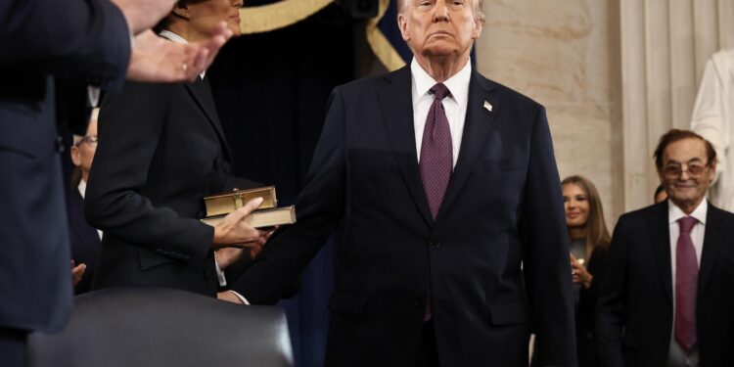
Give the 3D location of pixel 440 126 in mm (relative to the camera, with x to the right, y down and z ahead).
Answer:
(197, -151, 3184)

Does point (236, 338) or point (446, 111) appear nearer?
point (236, 338)

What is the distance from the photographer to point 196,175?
275 cm

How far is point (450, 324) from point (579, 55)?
441 cm

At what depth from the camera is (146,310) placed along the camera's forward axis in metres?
1.92

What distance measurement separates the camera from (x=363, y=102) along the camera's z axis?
128 inches

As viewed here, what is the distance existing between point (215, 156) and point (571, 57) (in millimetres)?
4621

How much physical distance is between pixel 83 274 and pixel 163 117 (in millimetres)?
1551

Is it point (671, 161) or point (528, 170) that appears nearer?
point (528, 170)

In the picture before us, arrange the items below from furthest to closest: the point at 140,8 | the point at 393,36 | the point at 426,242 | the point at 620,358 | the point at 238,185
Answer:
the point at 393,36 > the point at 620,358 > the point at 238,185 > the point at 426,242 > the point at 140,8

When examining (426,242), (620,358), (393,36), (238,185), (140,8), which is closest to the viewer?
(140,8)

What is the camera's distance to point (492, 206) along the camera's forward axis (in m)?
3.07

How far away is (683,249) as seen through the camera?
16.8 ft

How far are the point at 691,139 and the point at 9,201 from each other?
13.9 feet

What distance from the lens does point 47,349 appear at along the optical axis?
5.97 ft

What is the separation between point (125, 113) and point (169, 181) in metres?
0.19

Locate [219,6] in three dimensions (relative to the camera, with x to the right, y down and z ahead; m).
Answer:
(-0.35, -0.42, 2.86)

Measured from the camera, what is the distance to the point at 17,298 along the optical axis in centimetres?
167

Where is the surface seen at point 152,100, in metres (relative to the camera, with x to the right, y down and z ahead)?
(-0.49, -0.19, 2.70)

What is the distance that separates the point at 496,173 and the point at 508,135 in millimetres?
134

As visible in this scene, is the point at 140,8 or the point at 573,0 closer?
the point at 140,8

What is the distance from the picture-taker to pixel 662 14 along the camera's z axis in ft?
22.8

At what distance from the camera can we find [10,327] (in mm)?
1663
